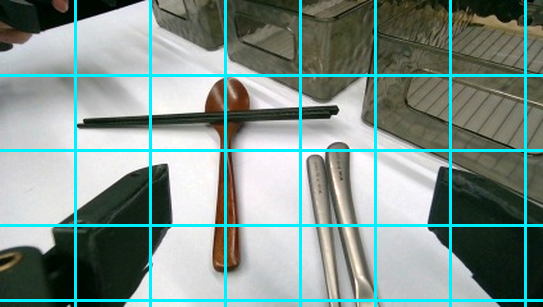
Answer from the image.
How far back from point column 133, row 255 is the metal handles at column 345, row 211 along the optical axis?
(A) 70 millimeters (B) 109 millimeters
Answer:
(B) 109 millimeters
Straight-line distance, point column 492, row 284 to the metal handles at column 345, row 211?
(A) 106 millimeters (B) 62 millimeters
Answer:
(A) 106 millimeters
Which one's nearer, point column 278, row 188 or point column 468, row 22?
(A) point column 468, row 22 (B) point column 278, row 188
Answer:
(B) point column 278, row 188
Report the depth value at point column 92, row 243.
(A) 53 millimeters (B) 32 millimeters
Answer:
(A) 53 millimeters
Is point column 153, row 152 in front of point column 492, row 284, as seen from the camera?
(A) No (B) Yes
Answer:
(A) No
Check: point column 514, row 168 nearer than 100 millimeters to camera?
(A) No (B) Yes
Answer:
(A) No
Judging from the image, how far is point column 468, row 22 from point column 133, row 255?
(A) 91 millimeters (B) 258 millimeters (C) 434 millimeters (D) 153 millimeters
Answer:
(C) 434 millimeters
